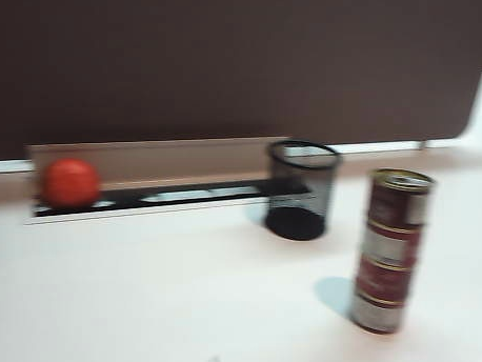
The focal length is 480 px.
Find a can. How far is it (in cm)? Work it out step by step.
Pixel: (400, 192)
Edges: (371, 196), (426, 201)
Span in pixels = sqrt((426 - 371)**2 + (201 - 196)**2) = 55 px
True span ~ 4.3 cm
Distance from the camera = focal length * true span / span in pixels = 480 * 4.3 / 55 = 37.5 cm
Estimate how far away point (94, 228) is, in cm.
55.7
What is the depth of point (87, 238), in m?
0.536
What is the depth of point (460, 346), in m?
0.436
